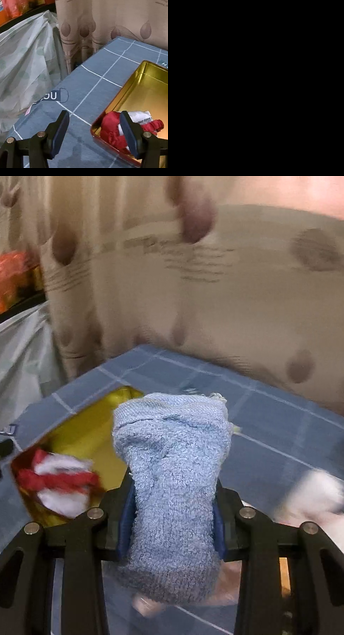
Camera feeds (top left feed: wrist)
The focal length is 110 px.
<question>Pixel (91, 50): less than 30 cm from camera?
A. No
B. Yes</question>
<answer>A.</answer>
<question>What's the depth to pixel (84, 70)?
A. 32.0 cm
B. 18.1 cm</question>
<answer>A.</answer>
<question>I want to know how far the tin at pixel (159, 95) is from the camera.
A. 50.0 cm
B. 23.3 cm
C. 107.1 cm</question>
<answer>B.</answer>
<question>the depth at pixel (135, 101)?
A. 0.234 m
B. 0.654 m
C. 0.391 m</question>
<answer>A.</answer>
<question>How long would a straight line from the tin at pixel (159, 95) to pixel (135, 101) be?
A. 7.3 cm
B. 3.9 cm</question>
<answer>A.</answer>
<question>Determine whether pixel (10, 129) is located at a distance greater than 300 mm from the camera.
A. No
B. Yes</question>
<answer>A.</answer>
